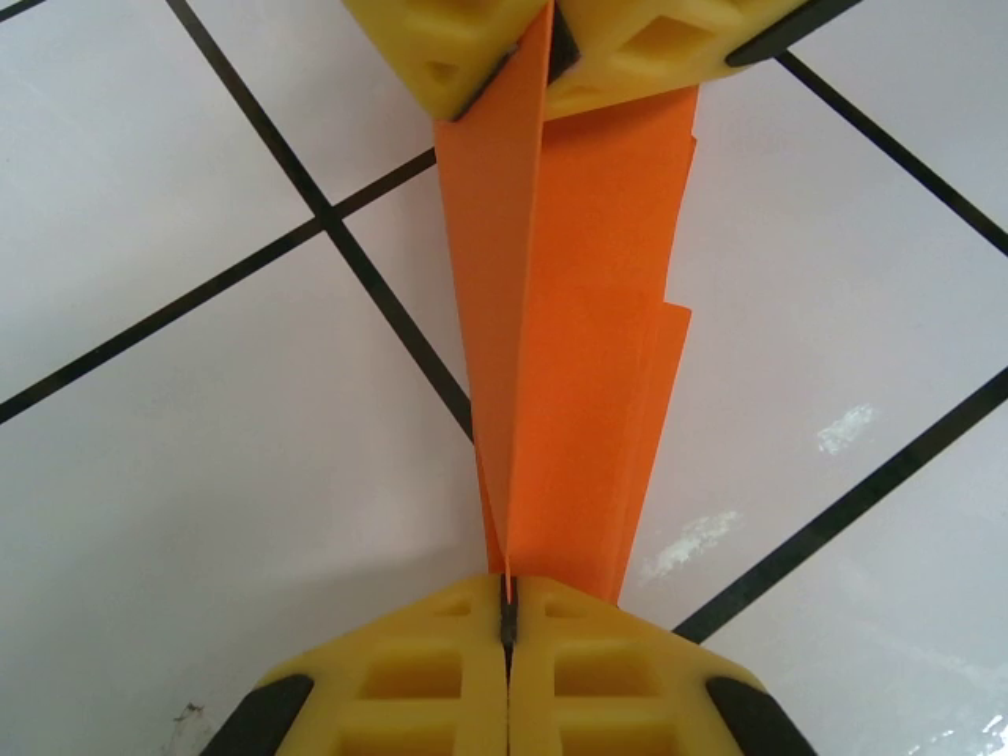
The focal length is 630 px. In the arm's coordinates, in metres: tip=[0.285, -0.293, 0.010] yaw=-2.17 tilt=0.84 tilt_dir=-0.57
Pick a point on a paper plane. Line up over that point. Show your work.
Paper plane: pixel (575, 347)
Where the gripper would land: (511, 609)
Offset right in the picture: about 0.012 m
Offset up in the picture: about 0.043 m
Picture right, in the arm's axes = (cos(yaw), sin(yaw)) = (cos(-2.17), sin(-2.17)) = (-0.564, -0.826)
Picture up, in the arm's axes = (-sin(yaw), cos(yaw)) = (0.826, -0.564)
Move = offset right * picture right + offset up * picture up = 0.012 * (-0.564, -0.826) + 0.043 * (0.826, -0.564) = (0.029, -0.034) m
New position = tip + move = (0.285, -0.293) + (0.029, -0.034) = (0.314, -0.327) m
Length of the move = sqrt(0.029^2 + (-0.034)^2) = 0.045 m
Lined up to begin with (within 0.02 m)? 0.045 >= 0.02, so no
